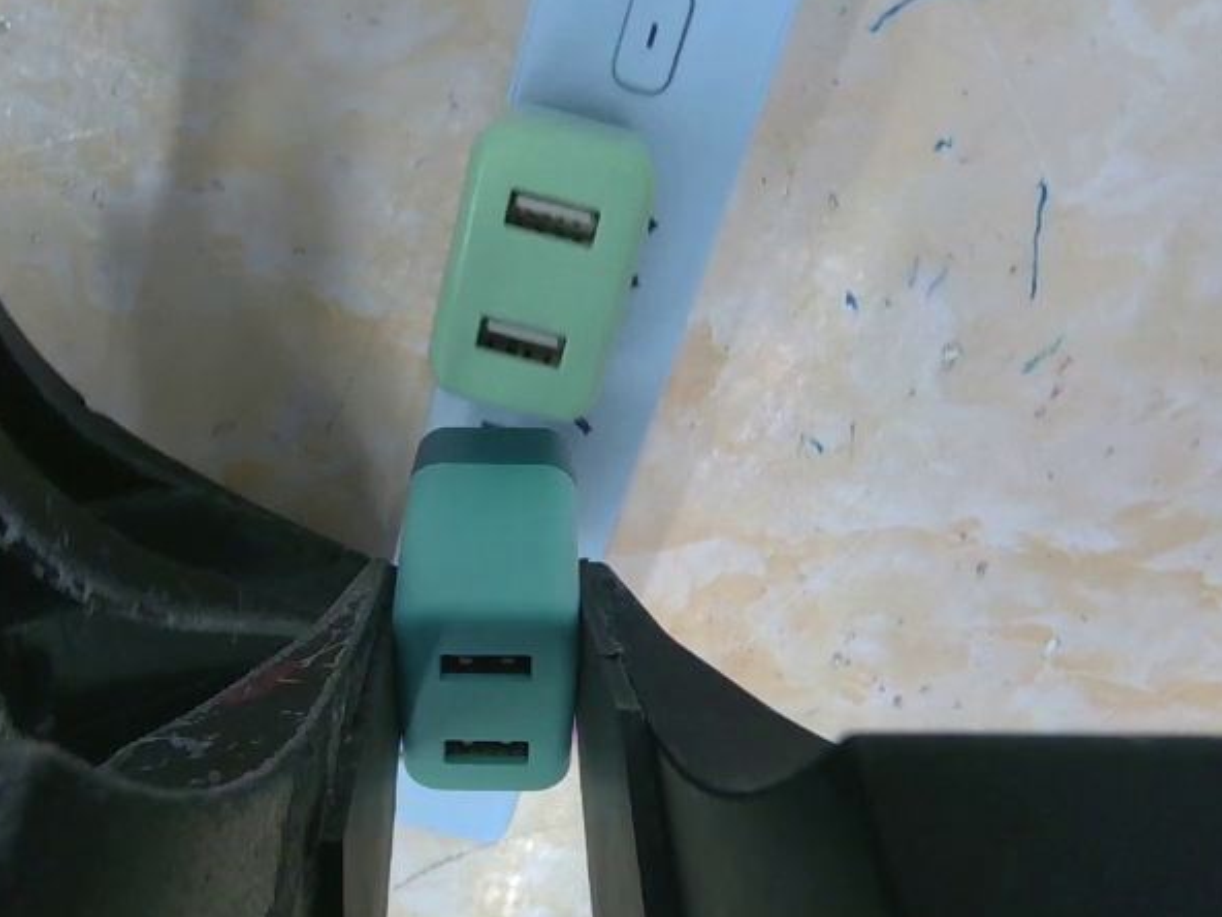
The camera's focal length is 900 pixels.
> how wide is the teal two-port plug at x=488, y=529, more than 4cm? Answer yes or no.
No
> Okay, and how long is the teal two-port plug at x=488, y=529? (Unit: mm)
55mm
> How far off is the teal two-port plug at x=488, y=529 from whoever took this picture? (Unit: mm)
129mm
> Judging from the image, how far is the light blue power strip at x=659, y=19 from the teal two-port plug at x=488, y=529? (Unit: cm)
9.1cm
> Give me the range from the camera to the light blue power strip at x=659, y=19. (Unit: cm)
15.0cm
